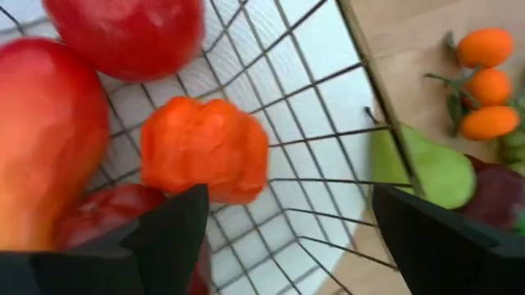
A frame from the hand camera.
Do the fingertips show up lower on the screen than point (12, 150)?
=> Yes.
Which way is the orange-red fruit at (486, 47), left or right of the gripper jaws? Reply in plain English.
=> Horizontally, the orange-red fruit at (486, 47) is offset from the gripper to the right.
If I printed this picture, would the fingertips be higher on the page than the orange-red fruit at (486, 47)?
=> No.
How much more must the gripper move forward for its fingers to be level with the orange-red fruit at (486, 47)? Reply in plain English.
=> Along the gripper's pointing direction, the orange-red fruit at (486, 47) lies ahead of the fingertips by 17.7 cm.
